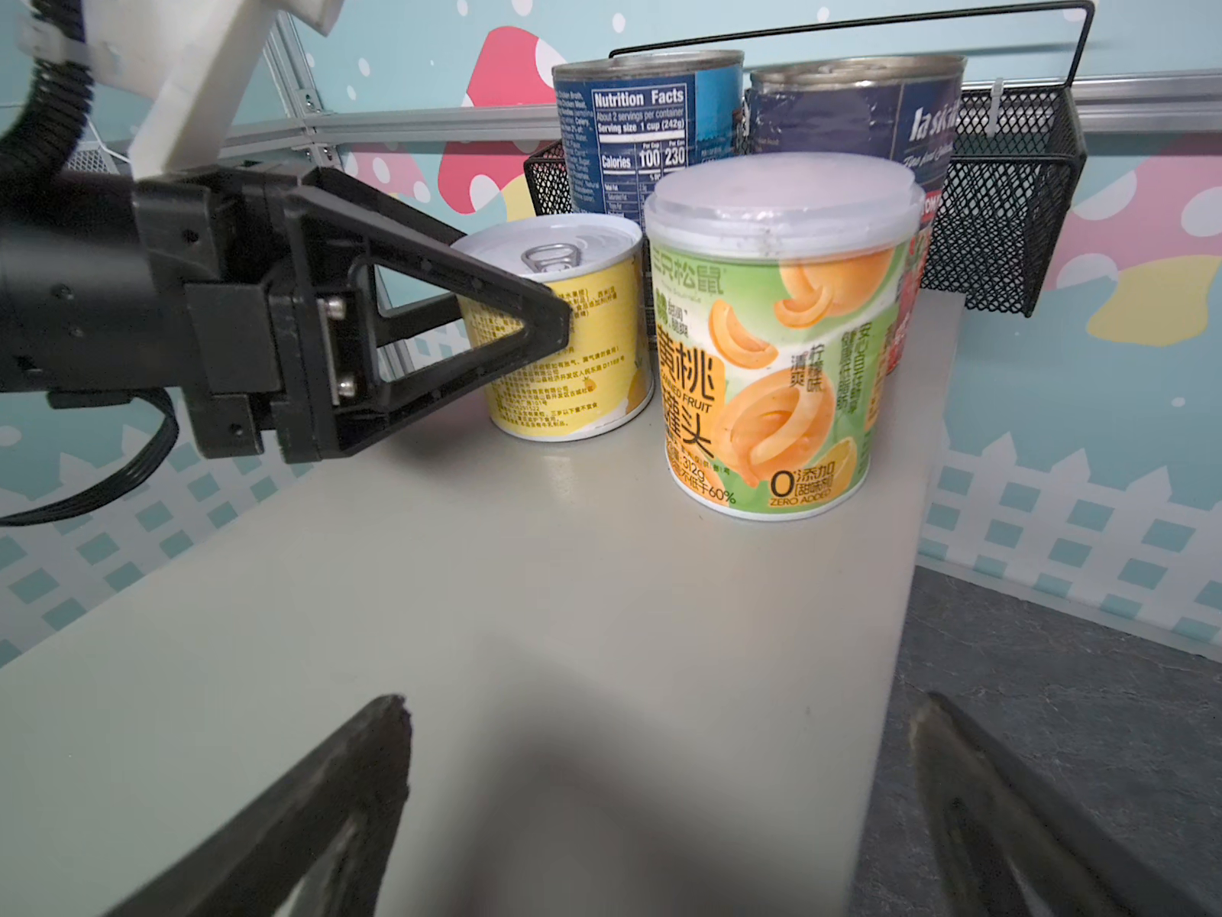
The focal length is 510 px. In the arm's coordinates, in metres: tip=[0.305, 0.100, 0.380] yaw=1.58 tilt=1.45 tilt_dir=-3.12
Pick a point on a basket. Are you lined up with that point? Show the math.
Basket: at (1016, 170)
Where the gripper would land if lowered straight down: (658, 789)
Error right in the picture ≈ 0.190 m
Error up in the picture ≈ 0.241 m
Picture right, in the arm's axes = (cos(yaw), sin(yaw)) = (cos(1.58), sin(1.58)) = (-0.009, 1.000)
Picture up, in the arm's axes = (-sin(yaw), cos(yaw)) = (-1.000, -0.009)
Move = error right * picture right + error up * picture up = 0.190 * (-0.009, 1.000) + 0.241 * (-1.000, -0.009) = (-0.243, 0.188) m
Goal = tip + move = (0.305, 0.100) + (-0.243, 0.188) = (0.062, 0.288) m
Distance to move = sqrt((-0.243)^2 + 0.188^2) = 0.307 m
Lined up (within 0.02 m)? 0.307 >= 0.02, so no
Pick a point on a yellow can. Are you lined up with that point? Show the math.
Yellow can: at (573, 396)
Where the gripper would land if lowered straight down: (658, 789)
Error right in the picture ≈ -0.031 m
Error up in the picture ≈ 0.118 m
Picture right, in the arm's axes = (cos(yaw), sin(yaw)) = (cos(1.58), sin(1.58)) = (-0.009, 1.000)
Picture up, in the arm's axes = (-sin(yaw), cos(yaw)) = (-1.000, -0.009)
Move = error right * picture right + error up * picture up = -0.031 * (-0.009, 1.000) + 0.118 * (-1.000, -0.009) = (-0.118, -0.032) m
Goal = tip + move = (0.305, 0.100) + (-0.118, -0.032) = (0.187, 0.068) m
Distance to move = sqrt((-0.118)^2 + (-0.032)^2) = 0.122 m
Lined up (within 0.02 m)? 0.122 >= 0.02, so no
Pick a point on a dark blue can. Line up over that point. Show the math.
Dark blue can: at (649, 109)
Where the gripper would land if lowered straight down: (658, 789)
Error right in the picture ≈ 0.002 m
Error up in the picture ≈ 0.184 m
Picture right, in the arm's axes = (cos(yaw), sin(yaw)) = (cos(1.58), sin(1.58)) = (-0.009, 1.000)
Picture up, in the arm's axes = (-sin(yaw), cos(yaw)) = (-1.000, -0.009)
Move = error right * picture right + error up * picture up = 0.002 * (-0.009, 1.000) + 0.184 * (-1.000, -0.009) = (-0.184, 0.000) m
Goal = tip + move = (0.305, 0.100) + (-0.184, 0.000) = (0.121, 0.100) m
Distance to move = sqrt((-0.184)^2 + 0.000^2) = 0.184 m
Lined up before the move (within 0.02 m)? 0.184 >= 0.02, so no
